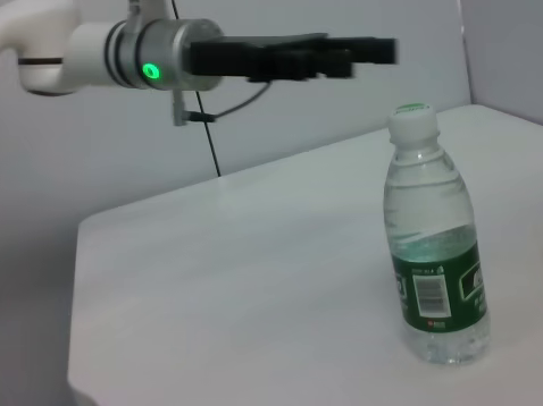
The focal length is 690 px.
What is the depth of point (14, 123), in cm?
86.7
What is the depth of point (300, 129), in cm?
98.8
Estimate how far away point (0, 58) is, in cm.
84.5
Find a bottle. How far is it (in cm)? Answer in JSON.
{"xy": [437, 253], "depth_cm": 44.3}
